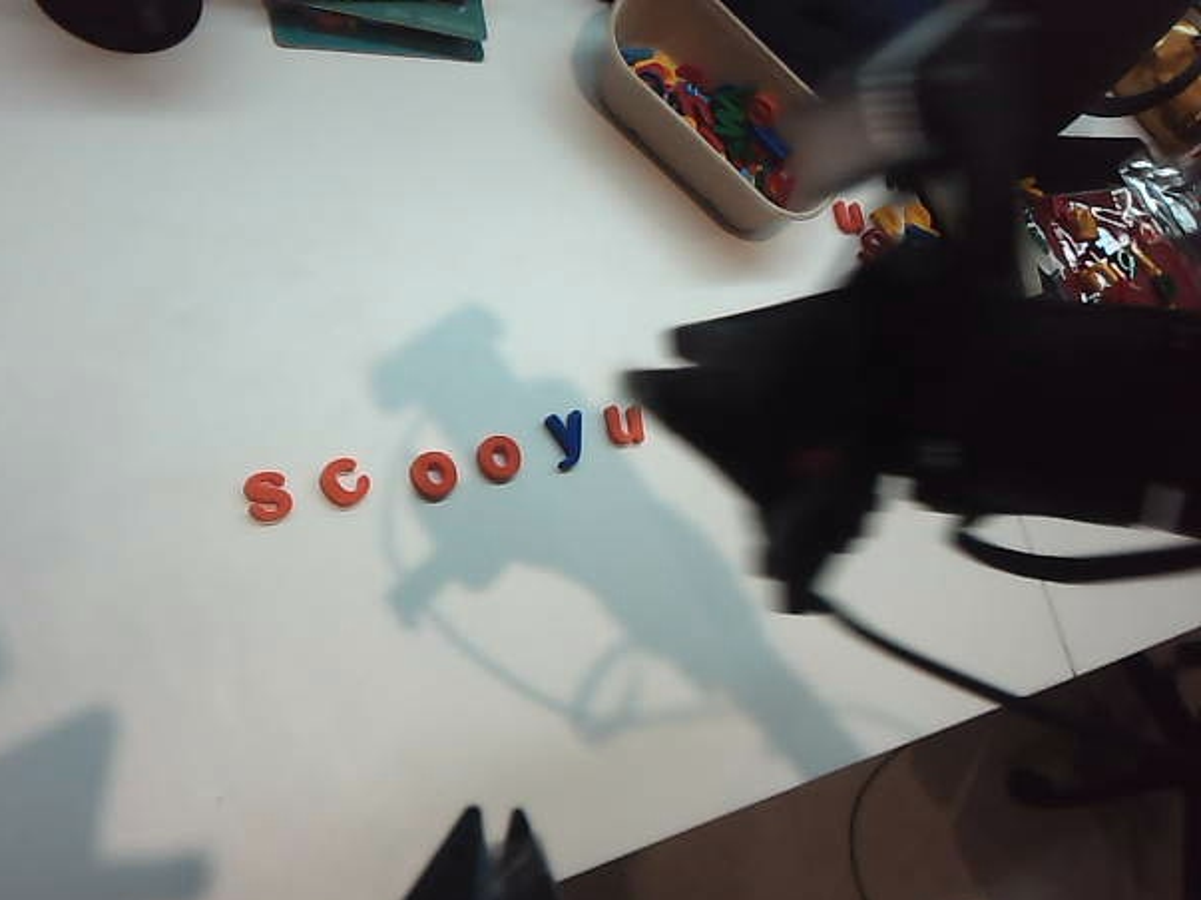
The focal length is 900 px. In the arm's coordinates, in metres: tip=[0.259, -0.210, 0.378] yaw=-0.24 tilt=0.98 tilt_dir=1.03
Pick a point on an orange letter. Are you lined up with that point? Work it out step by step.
Orange letter: at (265, 488)
Where the gripper would land, going straight down: (219, 856)
Error right in the picture ≈ -0.009 m, ignoring height (the point only appears right of the landing spot because of the viewpoint)
Error up in the picture ≈ 0.164 m
Picture right, in the arm's axes = (cos(yaw), sin(yaw)) = (cos(-0.24), sin(-0.24)) = (0.971, -0.238)
Picture up, in the arm's axes = (-sin(yaw), cos(yaw)) = (0.238, 0.971)
Move = error right · picture right + error up · picture up = -0.009 · (0.971, -0.238) + 0.164 · (0.238, 0.971) = (0.030, 0.161) m
Target = tip + move = (0.259, -0.210) + (0.030, 0.161) = (0.289, -0.049) m
Distance to move = √(0.030² + 0.161²) = 0.164 m
Lined up (within 0.02 m)? 0.164 ≥ 0.02, so no
